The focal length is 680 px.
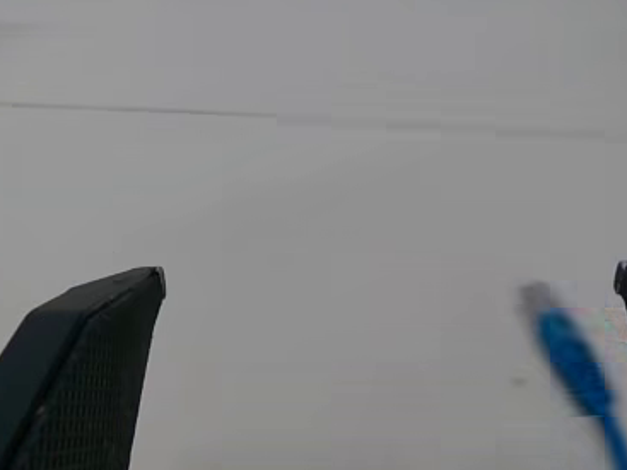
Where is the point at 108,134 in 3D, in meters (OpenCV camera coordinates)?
(-0.089, -0.044, 0.294)

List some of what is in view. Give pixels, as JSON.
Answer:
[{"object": "cord", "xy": [586, 381]}]

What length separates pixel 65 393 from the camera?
0.221 ft

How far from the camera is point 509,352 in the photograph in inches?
8.20

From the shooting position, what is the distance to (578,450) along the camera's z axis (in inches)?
7.10

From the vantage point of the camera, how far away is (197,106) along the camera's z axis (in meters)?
0.317

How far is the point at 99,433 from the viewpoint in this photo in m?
0.076

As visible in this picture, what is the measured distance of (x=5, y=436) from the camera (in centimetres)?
6.1

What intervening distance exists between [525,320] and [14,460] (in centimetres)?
18.6

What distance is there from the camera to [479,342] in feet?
0.692

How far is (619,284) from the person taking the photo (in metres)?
0.104

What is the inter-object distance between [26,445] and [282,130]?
253 mm

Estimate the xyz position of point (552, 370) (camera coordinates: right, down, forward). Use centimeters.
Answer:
(7.3, 4.1, 20.4)
